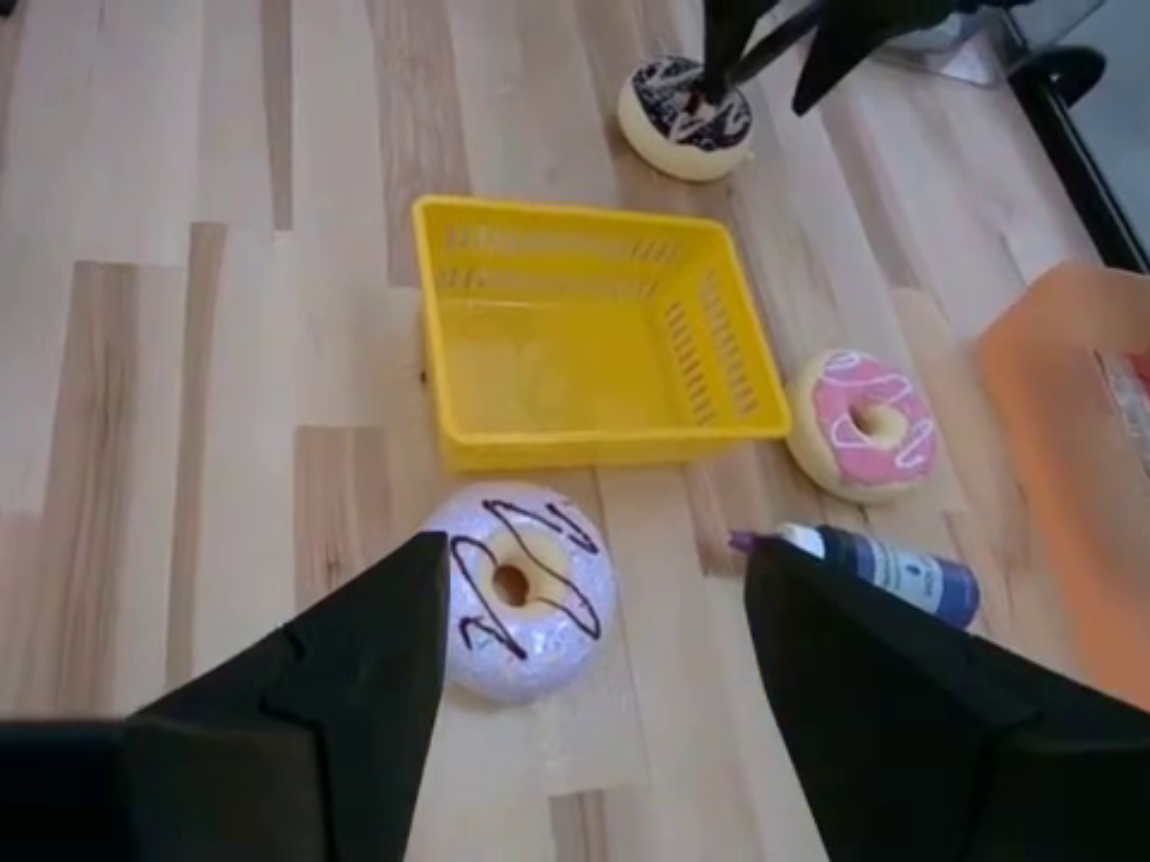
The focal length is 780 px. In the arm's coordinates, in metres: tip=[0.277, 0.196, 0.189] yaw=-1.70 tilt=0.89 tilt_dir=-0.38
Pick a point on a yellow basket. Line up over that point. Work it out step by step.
Yellow basket: at (600, 357)
Where the gripper would land: (391, 739)
Gap right in the image ≈ 0.088 m
Gap up in the image ≈ 0.182 m
Image right, in the arm's axes = (cos(yaw), sin(yaw)) = (cos(-1.70), sin(-1.70)) = (-0.129, -0.992)
Image up, in the arm's axes = (-sin(yaw), cos(yaw)) = (0.992, -0.129)
Move = gap right × image right + gap up × image up = 0.088 × (-0.129, -0.992) + 0.182 × (0.992, -0.129) = (0.169, -0.111) m
New position = tip + move = (0.277, 0.196) + (0.169, -0.111) = (0.446, 0.085) m
Length of the move = √(0.169² + (-0.111)²) = 0.202 m
Lined up before the move (within 0.02 m)? 0.202 ≥ 0.02, so no
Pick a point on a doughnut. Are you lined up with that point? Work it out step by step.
Doughnut: at (530, 563)
Where the gripper would land: (391, 739)
Gap right in the image ≈ 0.047 m
Gap up in the image ≈ 0.066 m
Image right, in the arm's axes = (cos(yaw), sin(yaw)) = (cos(-1.70), sin(-1.70)) = (-0.129, -0.992)
Image up, in the arm's axes = (-sin(yaw), cos(yaw)) = (0.992, -0.129)
Move = gap right × image right + gap up × image up = 0.047 × (-0.129, -0.992) + 0.066 × (0.992, -0.129) = (0.059, -0.055) m
New position = tip + move = (0.277, 0.196) + (0.059, -0.055) = (0.336, 0.141) m
Length of the move = √(0.059² + (-0.055)²) = 0.081 m
Lined up (within 0.02 m)? 0.081 ≥ 0.02, so no
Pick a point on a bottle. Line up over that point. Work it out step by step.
Bottle: at (935, 583)
Where the gripper would land: (391, 739)
Gap right in the image ≈ 0.237 m
Gap up in the image ≈ 0.071 m
Image right, in the arm's axes = (cos(yaw), sin(yaw)) = (cos(-1.70), sin(-1.70)) = (-0.129, -0.992)
Image up, in the arm's axes = (-sin(yaw), cos(yaw)) = (0.992, -0.129)
Move = gap right × image right + gap up × image up = 0.237 × (-0.129, -0.992) + 0.071 × (0.992, -0.129) = (0.040, -0.244) m
New position = tip + move = (0.277, 0.196) + (0.040, -0.244) = (0.317, -0.048) m
Length of the move = √(0.040² + (-0.244)²) = 0.247 m
Lined up before the move (within 0.02 m)? 0.247 ≥ 0.02, so no
